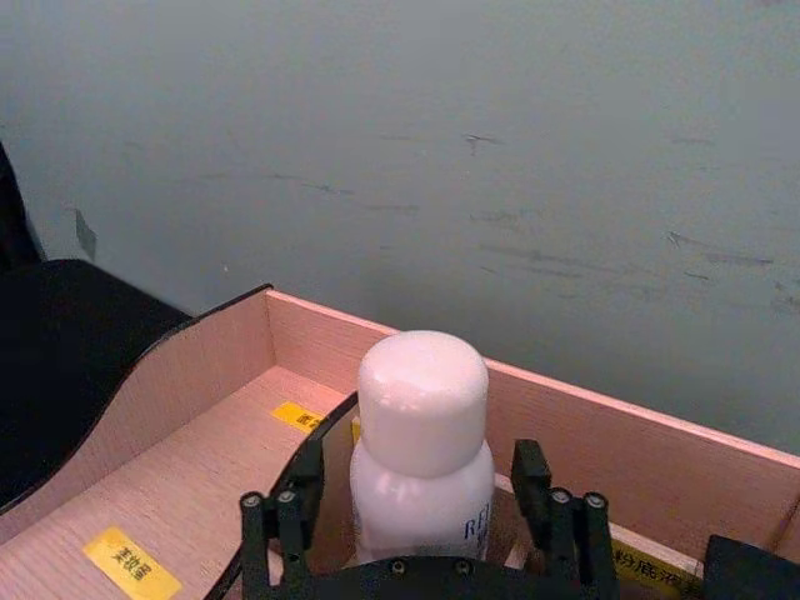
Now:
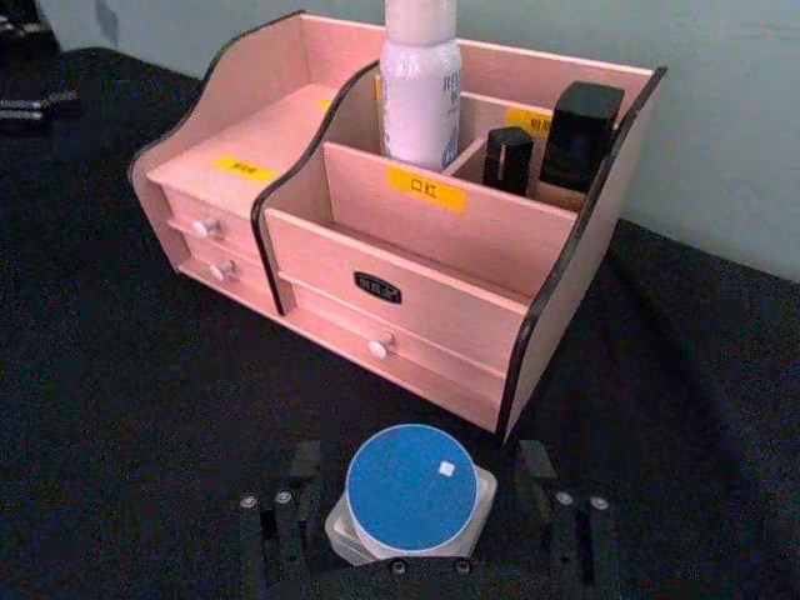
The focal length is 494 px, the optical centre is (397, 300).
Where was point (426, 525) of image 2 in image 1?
out of view
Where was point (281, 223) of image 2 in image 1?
out of view
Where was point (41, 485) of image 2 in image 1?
out of view
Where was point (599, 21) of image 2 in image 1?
[672, 329]
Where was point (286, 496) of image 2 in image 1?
on the gripper
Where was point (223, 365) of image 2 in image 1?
out of view
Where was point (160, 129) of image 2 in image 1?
[100, 377]
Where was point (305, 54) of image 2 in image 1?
[269, 333]
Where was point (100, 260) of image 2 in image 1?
out of view
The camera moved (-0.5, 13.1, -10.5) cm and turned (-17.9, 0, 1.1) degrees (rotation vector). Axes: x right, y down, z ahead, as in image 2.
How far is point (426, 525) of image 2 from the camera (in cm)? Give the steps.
In image 1: out of view, so can't triangulate
Estimated depth ≈ 17.8 cm
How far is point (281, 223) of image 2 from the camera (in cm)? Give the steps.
In image 1: out of view, so can't triangulate
Estimated depth ≈ 27.6 cm
